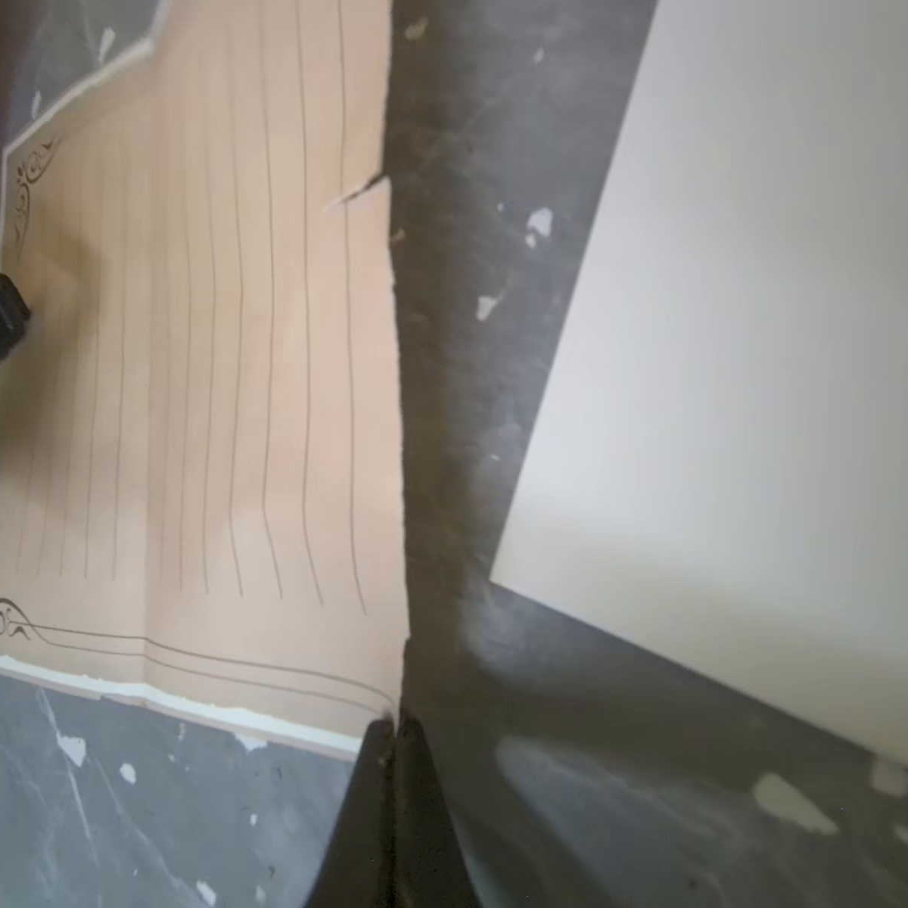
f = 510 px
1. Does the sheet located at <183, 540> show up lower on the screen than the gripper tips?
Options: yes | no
no
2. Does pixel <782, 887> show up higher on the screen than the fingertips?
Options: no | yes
no
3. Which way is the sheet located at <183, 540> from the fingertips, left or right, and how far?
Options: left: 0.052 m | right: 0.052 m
left: 0.052 m
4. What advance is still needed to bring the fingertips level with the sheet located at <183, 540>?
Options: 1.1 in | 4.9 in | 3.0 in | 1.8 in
1.8 in
